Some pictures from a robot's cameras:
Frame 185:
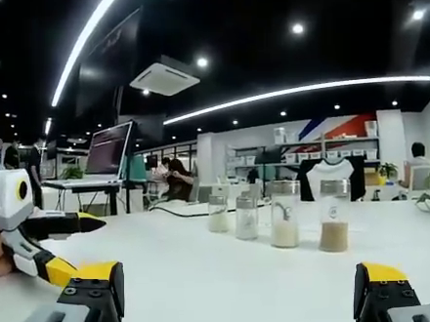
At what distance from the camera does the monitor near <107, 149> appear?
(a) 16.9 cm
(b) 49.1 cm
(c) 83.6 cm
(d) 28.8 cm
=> c
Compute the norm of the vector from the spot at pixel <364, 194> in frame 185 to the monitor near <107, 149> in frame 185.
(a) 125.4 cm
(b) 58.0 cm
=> a
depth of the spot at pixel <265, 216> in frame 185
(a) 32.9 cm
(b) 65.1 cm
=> b
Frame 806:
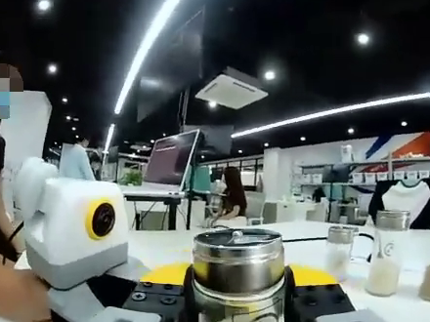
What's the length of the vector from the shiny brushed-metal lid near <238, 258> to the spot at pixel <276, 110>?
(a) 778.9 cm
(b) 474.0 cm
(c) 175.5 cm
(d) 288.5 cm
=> b
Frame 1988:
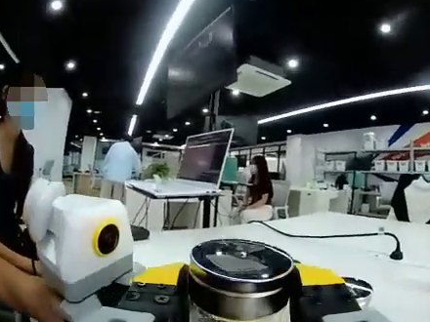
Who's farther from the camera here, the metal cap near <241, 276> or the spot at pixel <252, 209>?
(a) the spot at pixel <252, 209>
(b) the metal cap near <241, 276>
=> a
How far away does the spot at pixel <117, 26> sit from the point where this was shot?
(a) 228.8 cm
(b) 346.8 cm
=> a
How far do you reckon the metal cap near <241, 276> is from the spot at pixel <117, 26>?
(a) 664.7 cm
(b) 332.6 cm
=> b
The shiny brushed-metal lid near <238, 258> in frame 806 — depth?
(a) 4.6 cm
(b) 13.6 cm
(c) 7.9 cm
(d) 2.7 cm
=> c
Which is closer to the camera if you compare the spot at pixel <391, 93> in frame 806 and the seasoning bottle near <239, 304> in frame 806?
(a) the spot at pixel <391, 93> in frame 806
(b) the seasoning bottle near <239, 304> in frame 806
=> b
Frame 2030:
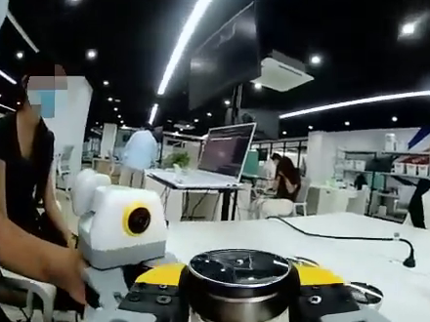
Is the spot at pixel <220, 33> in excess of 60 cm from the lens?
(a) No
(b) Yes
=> b
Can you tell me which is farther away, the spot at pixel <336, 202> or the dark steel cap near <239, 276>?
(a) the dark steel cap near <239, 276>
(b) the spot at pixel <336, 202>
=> b
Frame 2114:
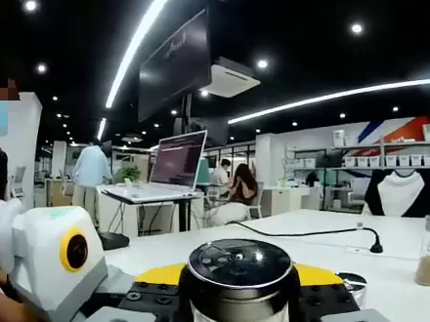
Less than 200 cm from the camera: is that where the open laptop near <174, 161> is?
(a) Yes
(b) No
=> a
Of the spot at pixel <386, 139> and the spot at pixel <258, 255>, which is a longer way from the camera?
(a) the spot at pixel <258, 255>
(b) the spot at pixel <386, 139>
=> b
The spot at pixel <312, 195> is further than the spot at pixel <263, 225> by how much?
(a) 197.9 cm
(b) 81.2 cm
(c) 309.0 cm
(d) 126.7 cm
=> c
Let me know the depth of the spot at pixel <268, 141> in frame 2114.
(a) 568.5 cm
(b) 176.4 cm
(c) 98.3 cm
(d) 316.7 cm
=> a
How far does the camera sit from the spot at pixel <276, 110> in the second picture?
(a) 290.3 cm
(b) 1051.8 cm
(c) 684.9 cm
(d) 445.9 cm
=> d
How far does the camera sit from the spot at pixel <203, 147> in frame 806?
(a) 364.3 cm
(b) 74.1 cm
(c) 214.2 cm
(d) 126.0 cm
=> c
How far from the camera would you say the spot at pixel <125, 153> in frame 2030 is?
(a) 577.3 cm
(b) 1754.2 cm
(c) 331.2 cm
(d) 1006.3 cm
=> c
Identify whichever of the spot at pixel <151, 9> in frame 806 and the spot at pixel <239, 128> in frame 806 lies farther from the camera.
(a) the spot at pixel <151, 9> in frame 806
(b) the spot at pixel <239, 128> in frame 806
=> b
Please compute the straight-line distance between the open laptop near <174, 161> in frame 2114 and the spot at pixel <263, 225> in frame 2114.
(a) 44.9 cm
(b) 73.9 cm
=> a
